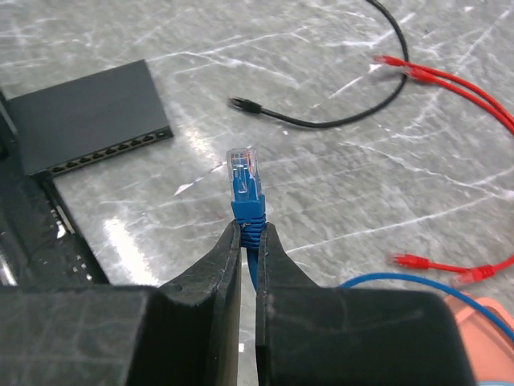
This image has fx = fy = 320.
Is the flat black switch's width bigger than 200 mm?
Nope.
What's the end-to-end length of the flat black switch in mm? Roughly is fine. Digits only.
158
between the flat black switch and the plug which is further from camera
flat black switch
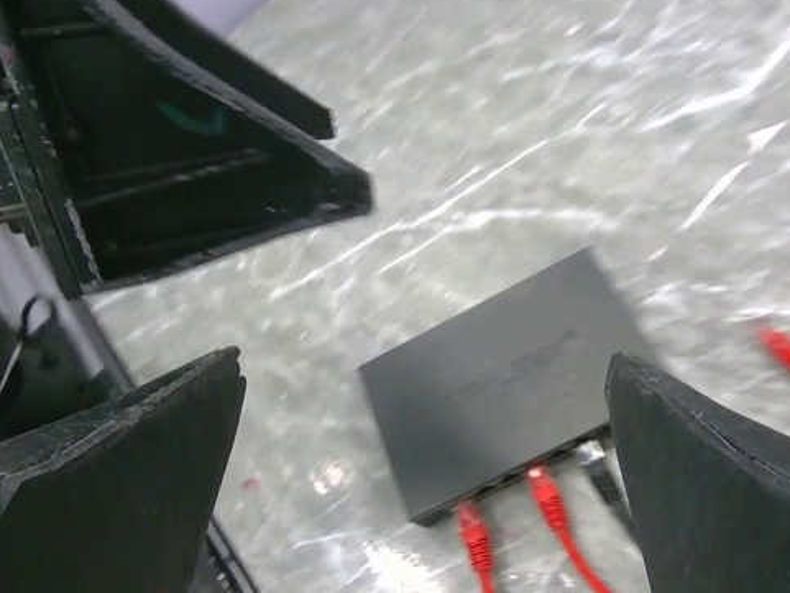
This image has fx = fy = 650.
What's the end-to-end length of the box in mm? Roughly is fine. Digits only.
157
